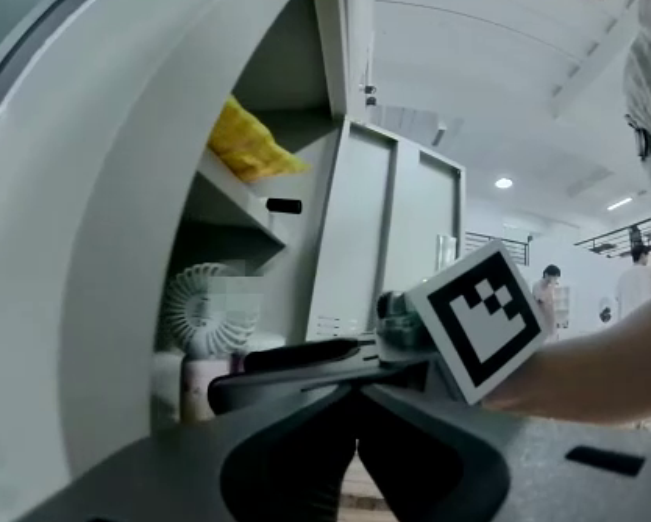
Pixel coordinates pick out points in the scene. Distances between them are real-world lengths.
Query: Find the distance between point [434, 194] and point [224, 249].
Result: 37.5 centimeters
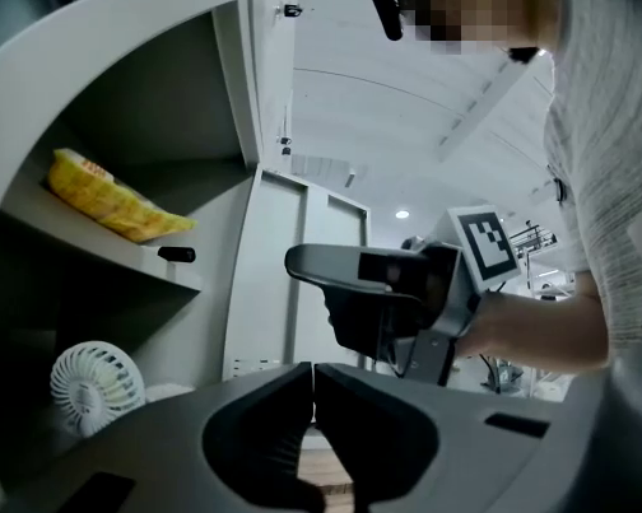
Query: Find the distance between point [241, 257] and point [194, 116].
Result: 24.2 centimeters
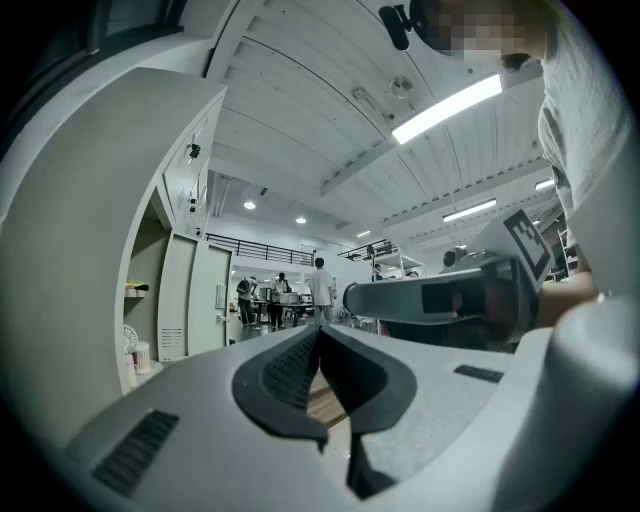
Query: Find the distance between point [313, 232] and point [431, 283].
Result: 421.2 centimeters
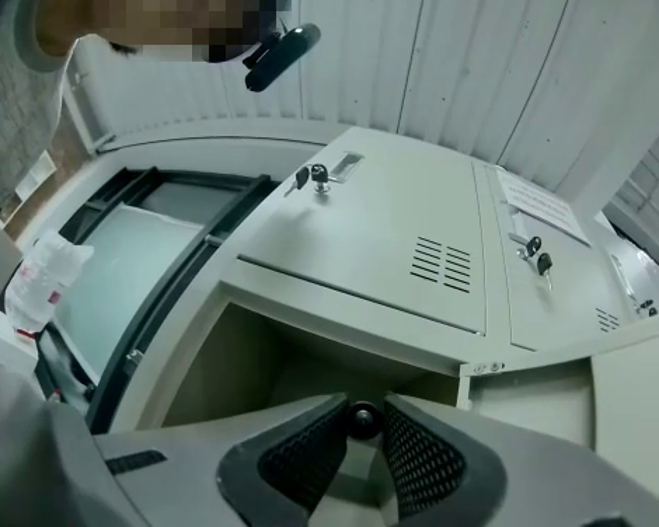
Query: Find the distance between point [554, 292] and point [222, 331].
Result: 43.6 centimeters
